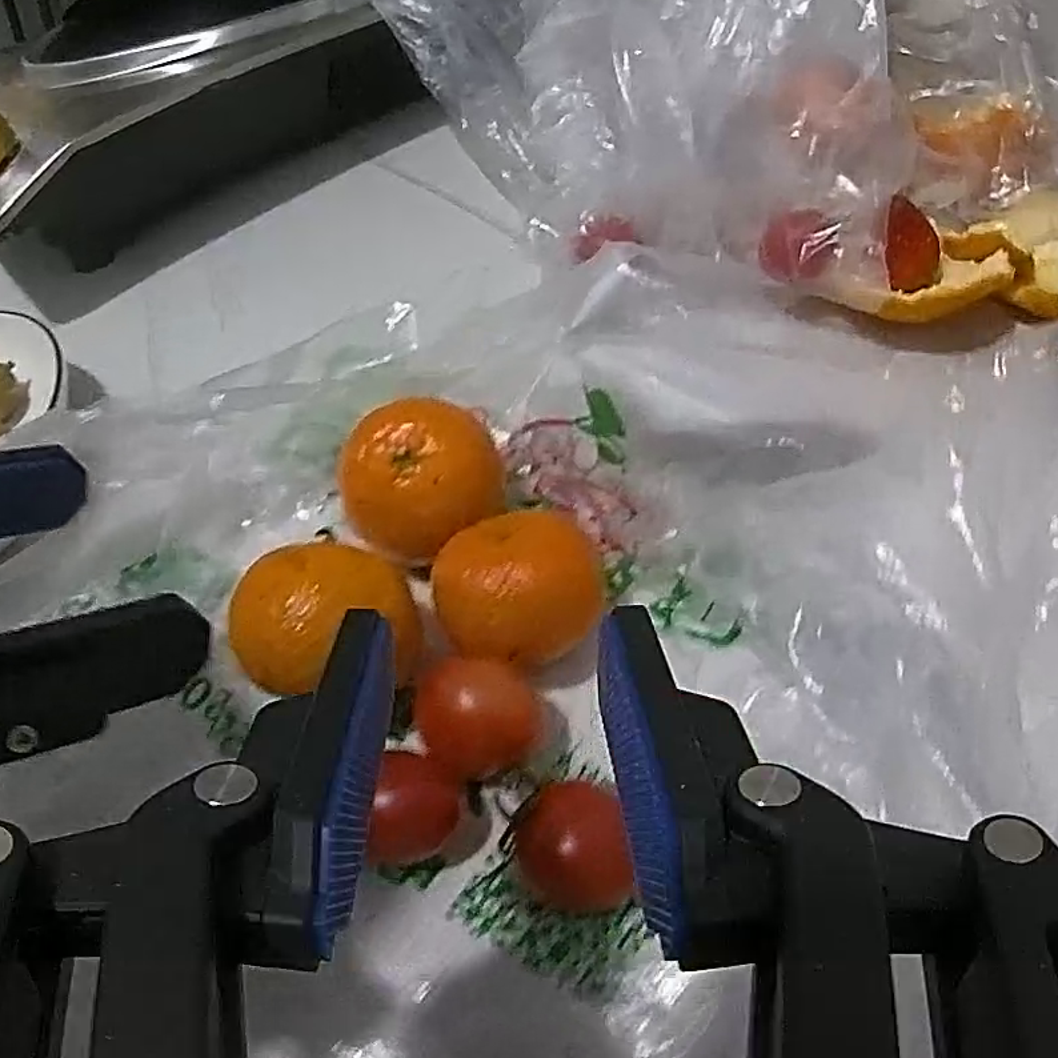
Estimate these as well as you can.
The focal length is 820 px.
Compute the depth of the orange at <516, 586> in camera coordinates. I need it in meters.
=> 0.178 m.
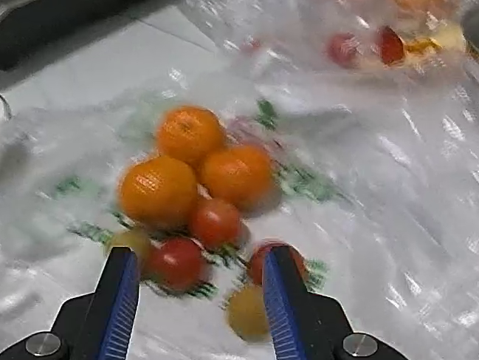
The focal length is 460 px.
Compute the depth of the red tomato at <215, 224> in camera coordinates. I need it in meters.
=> 0.234 m.
